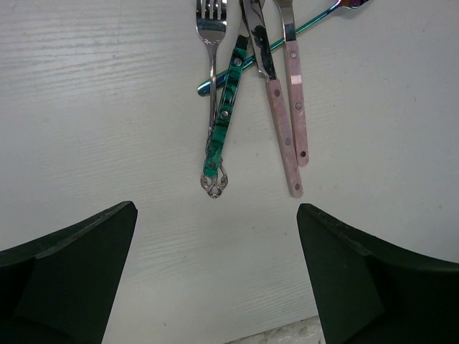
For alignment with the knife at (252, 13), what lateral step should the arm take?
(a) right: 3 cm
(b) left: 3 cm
a
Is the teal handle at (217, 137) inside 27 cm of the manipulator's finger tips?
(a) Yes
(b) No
a
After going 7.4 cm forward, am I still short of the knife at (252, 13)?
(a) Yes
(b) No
a
